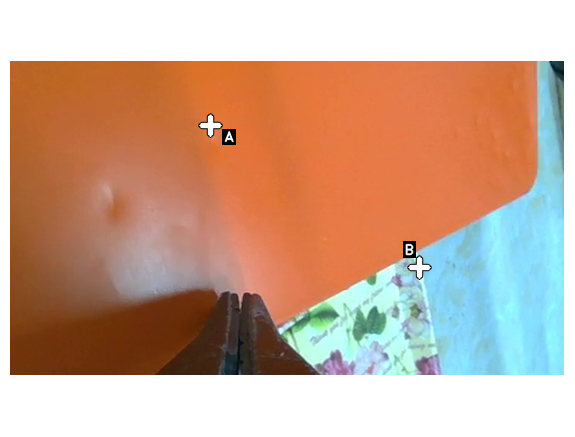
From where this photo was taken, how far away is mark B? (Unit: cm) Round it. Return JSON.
{"answer_cm": 35}
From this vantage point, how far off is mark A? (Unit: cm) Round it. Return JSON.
{"answer_cm": 15}
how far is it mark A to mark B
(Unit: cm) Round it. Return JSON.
{"answer_cm": 23}
